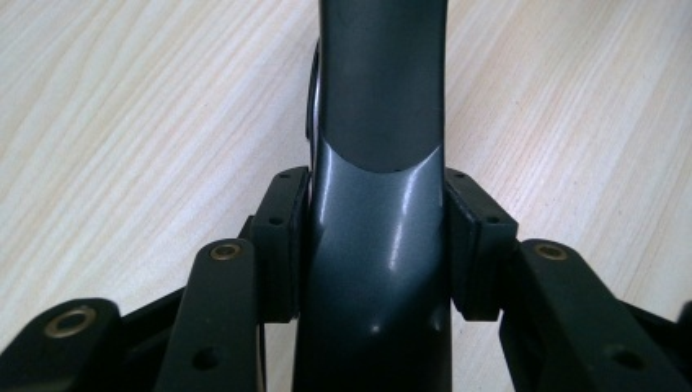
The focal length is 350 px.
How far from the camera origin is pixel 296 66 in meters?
0.180

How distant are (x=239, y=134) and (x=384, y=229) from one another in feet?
0.359

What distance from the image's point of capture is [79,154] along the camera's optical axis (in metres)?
0.167

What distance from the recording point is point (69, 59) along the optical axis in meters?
0.178

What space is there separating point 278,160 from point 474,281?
0.112 metres

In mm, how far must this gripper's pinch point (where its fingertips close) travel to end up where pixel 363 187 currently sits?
25

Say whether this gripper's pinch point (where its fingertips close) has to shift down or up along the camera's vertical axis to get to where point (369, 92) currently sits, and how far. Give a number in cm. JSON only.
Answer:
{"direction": "up", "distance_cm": 3.3}

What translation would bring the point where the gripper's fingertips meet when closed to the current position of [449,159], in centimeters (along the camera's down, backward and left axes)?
(-2.4, -5.6, -4.0)

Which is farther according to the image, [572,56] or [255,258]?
[572,56]

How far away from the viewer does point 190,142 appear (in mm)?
169

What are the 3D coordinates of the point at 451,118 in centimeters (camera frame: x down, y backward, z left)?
(-3.8, -17.4, -5.3)

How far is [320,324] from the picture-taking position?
0.284 feet

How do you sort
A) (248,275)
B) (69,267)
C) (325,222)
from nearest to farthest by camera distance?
(248,275)
(325,222)
(69,267)

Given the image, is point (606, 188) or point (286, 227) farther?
point (606, 188)

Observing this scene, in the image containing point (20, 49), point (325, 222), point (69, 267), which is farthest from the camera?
point (20, 49)

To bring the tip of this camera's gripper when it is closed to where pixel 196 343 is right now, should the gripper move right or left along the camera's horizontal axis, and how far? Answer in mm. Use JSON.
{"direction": "left", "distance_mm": 33}

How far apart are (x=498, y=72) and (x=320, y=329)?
15.9 centimetres

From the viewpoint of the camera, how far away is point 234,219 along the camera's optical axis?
0.161m

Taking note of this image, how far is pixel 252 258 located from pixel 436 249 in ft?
0.149

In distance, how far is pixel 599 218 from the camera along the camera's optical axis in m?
0.163

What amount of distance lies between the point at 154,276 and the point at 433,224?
0.127 m

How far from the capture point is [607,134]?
17.3 centimetres

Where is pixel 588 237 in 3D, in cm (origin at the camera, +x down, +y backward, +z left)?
(1.9, -16.1, -11.2)

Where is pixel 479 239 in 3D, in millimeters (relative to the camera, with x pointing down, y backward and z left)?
(10, -78, -30)

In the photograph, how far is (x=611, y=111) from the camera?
0.176m

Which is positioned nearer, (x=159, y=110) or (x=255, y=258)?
(x=255, y=258)

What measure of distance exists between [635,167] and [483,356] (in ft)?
0.385
